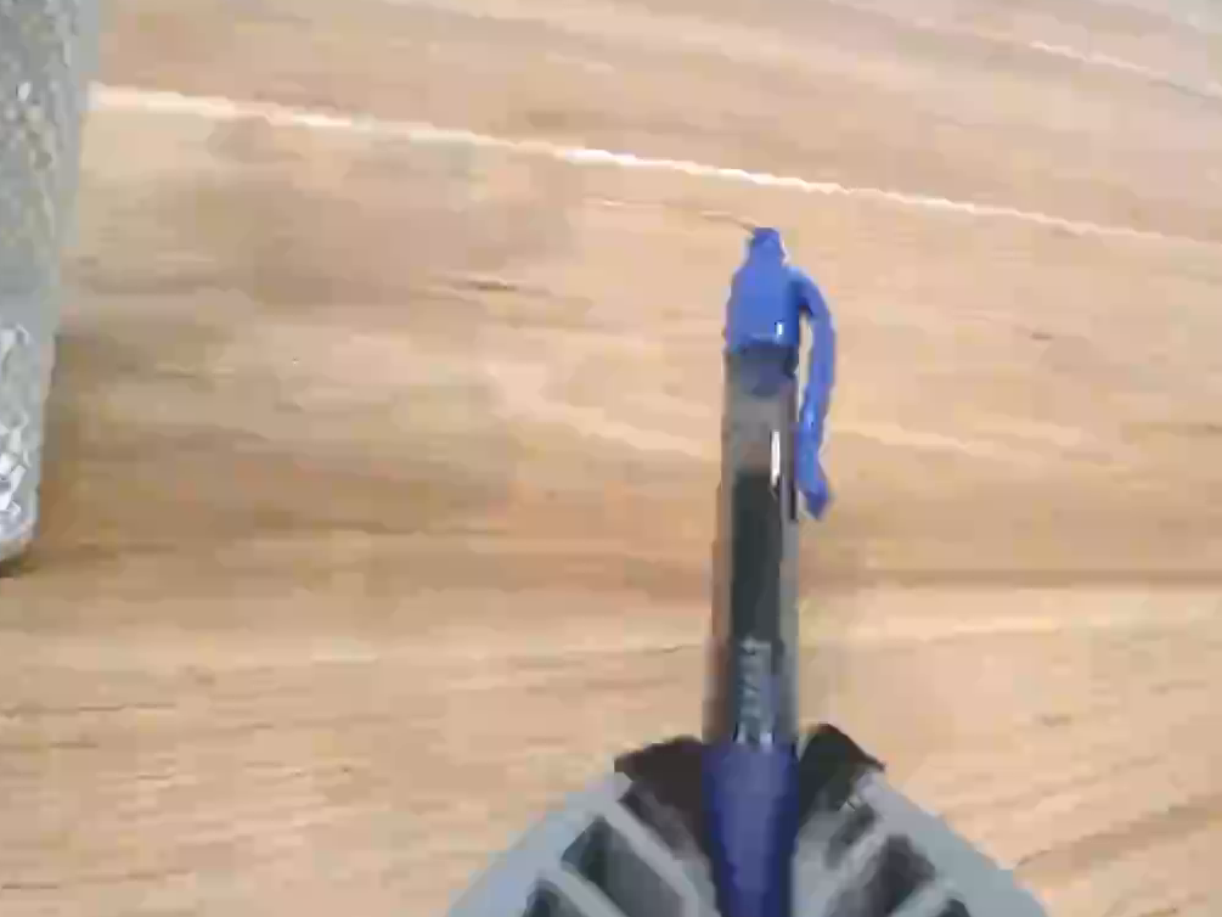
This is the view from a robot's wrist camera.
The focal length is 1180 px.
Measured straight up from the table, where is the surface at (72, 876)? Its height is 0.0 inches.
